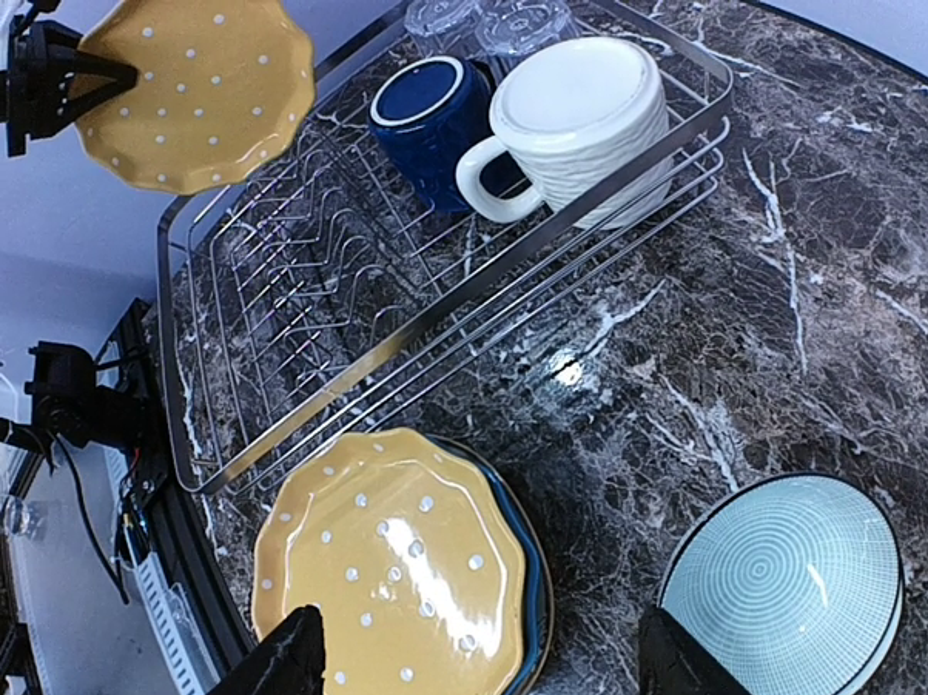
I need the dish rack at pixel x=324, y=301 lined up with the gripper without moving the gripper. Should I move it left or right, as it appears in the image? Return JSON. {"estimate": "right"}
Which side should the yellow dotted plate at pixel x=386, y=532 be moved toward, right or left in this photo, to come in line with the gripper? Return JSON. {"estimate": "right"}
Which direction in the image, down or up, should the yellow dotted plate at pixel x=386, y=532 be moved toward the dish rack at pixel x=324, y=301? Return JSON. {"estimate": "up"}
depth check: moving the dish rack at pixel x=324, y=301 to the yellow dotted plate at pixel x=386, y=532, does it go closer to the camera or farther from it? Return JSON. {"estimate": "closer"}
